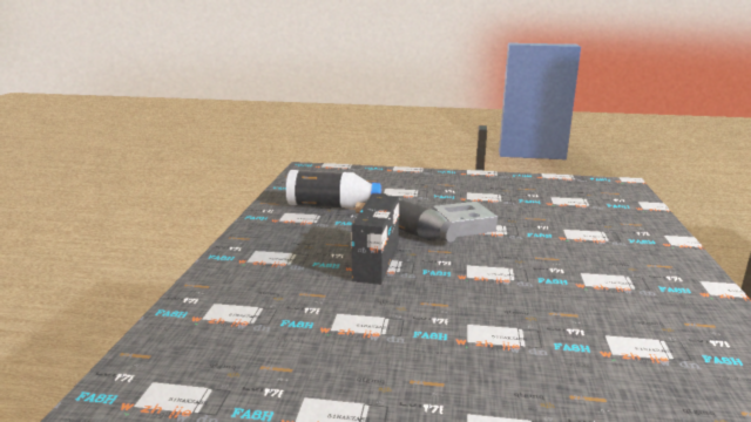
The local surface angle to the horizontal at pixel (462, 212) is 4 deg.
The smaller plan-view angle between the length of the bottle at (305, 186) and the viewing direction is 83 deg.
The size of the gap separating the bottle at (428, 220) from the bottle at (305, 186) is 5.6cm.
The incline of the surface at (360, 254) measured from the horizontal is 90 deg.
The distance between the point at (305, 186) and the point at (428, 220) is 24.2cm.
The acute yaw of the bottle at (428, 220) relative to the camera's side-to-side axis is 44 deg.
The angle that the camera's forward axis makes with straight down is 69 deg.
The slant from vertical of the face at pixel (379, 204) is 90 deg.
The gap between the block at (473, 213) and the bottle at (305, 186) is 10.0cm.
